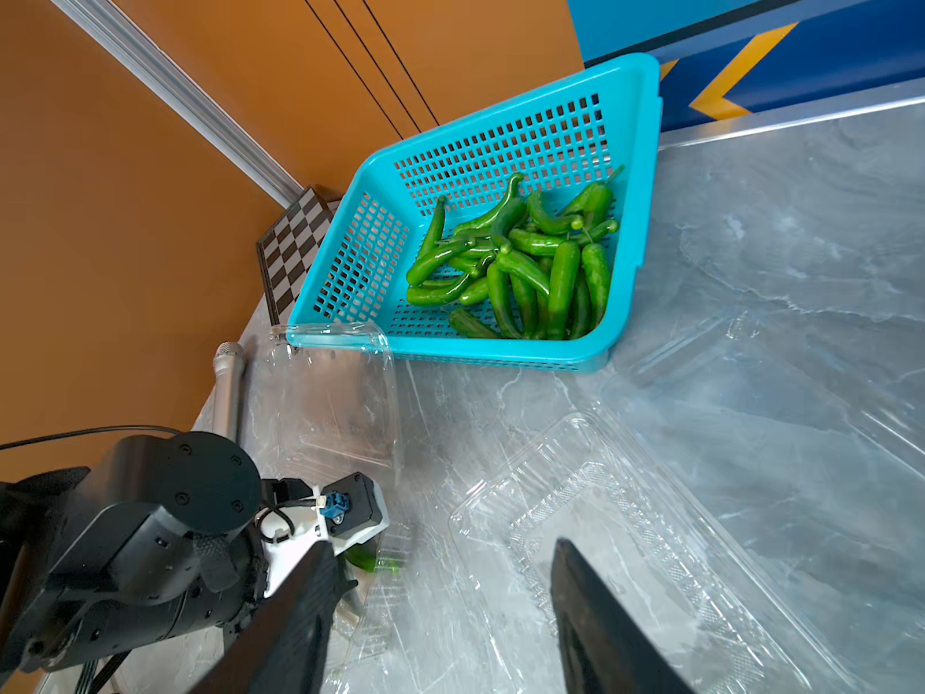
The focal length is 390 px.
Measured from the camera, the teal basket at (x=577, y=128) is 37.5cm away.
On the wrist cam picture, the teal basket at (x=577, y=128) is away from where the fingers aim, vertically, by 9.0cm up.
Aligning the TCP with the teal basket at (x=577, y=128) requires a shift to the right.
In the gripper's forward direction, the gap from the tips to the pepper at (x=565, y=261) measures 26.6cm.
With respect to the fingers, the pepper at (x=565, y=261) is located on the right.
